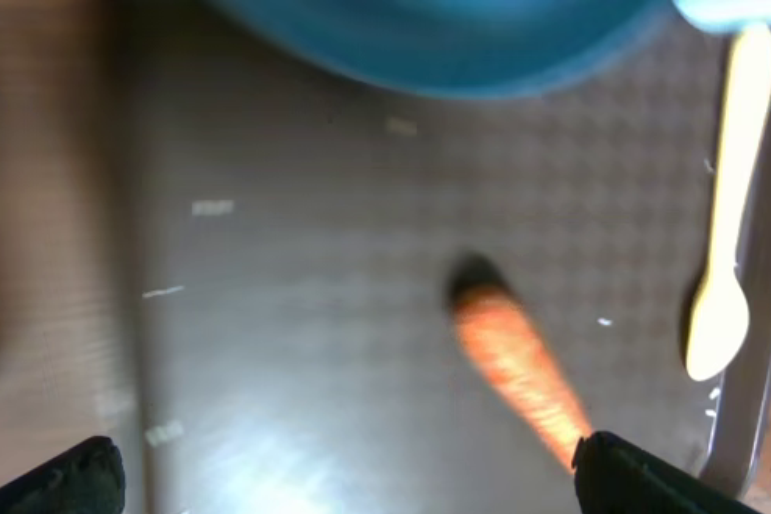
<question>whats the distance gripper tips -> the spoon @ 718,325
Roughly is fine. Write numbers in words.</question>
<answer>Twenty-four centimetres.</answer>
